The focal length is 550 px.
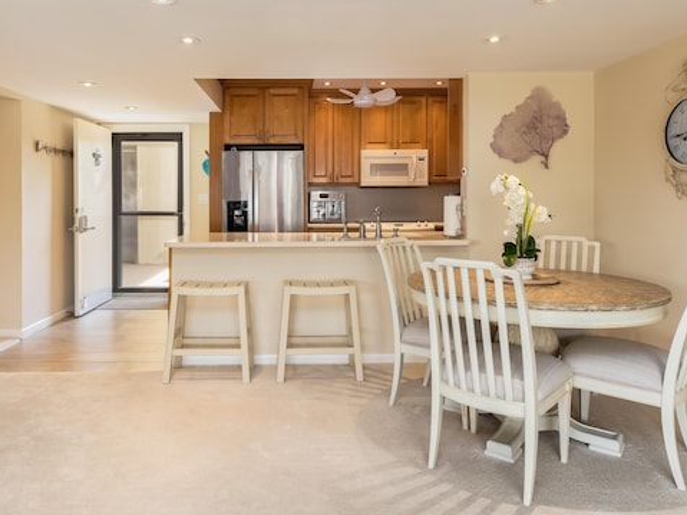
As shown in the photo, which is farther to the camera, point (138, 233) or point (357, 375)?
point (138, 233)

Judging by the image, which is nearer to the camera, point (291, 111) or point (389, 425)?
point (389, 425)

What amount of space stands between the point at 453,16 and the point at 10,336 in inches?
167

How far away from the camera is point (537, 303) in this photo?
2.22 m

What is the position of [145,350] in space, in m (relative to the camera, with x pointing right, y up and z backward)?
(-1.54, -0.73, -4.18)

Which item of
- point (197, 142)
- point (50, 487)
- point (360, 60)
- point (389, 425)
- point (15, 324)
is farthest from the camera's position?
point (197, 142)

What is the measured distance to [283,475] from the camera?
89.5 inches

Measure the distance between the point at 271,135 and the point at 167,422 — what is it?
312cm

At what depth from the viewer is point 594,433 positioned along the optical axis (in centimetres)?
260

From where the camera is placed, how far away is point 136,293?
652 centimetres

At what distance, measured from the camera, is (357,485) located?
2.20 m

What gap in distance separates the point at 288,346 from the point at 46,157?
307 cm

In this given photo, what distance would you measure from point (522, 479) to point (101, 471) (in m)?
1.75

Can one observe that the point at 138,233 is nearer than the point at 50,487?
No

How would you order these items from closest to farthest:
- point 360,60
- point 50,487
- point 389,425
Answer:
point 50,487 < point 389,425 < point 360,60

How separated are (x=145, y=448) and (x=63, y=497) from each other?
0.47 m

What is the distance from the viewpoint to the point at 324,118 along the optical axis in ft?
18.6

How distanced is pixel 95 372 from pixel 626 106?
387 cm

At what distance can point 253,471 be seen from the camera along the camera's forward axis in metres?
2.30

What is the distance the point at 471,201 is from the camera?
13.0ft

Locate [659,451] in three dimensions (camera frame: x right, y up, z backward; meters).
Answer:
(1.43, -0.88, -2.59)

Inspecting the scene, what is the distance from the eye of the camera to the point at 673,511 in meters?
2.09

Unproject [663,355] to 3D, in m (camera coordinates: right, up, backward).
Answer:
(1.37, -0.42, -2.45)
